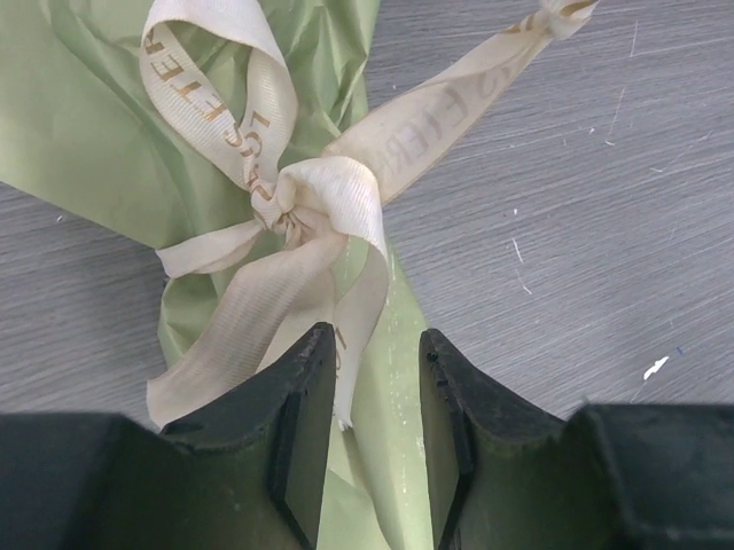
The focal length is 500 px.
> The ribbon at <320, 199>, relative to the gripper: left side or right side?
left
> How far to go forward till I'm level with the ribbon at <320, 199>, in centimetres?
2cm
